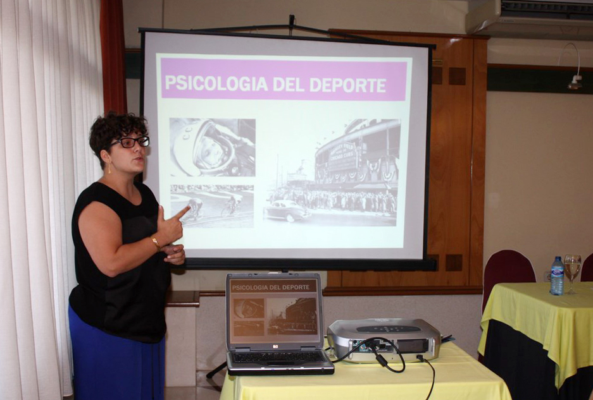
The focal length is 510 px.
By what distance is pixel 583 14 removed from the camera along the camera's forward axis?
12.2 ft

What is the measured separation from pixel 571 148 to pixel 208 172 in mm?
3039

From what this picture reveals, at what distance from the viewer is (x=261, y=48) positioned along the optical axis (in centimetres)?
291

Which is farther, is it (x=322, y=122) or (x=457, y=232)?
(x=457, y=232)

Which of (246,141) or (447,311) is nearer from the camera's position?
(246,141)

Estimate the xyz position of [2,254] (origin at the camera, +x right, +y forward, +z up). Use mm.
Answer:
(-932, 1622, -173)

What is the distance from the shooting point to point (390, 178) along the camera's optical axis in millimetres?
3102

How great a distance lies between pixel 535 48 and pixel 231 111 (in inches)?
106

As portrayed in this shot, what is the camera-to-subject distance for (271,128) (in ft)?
9.80

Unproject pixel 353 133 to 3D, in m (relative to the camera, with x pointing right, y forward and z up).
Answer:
(0.34, 3.05, 0.40)

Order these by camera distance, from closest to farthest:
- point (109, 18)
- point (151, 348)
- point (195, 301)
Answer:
point (151, 348), point (109, 18), point (195, 301)

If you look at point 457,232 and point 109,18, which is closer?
point 109,18

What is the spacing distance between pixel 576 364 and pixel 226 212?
6.71ft

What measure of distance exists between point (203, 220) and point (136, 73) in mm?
1398

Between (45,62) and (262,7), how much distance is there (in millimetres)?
2094

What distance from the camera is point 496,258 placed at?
143 inches

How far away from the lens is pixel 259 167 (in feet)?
9.84

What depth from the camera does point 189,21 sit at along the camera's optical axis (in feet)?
12.2

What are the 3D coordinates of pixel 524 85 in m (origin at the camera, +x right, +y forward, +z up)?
(1.82, 4.08, 0.91)

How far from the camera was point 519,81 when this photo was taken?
4070 millimetres

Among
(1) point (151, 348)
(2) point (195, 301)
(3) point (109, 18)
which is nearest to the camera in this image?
(1) point (151, 348)

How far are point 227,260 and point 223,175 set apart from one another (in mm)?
491

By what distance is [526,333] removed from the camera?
9.39 ft
